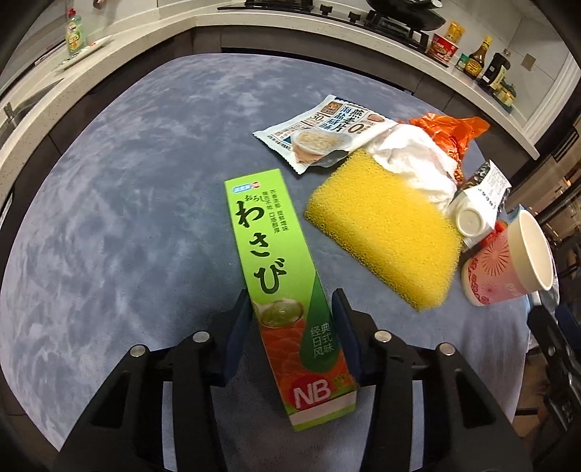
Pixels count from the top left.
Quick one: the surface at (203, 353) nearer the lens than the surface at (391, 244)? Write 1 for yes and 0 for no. 1
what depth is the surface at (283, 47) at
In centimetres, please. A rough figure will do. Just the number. 45
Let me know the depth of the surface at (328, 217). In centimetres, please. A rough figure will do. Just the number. 15
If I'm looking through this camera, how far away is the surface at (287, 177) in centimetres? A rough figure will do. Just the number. 19
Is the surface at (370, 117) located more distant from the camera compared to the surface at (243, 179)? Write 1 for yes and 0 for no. 1
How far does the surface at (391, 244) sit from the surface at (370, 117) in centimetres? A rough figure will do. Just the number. 13
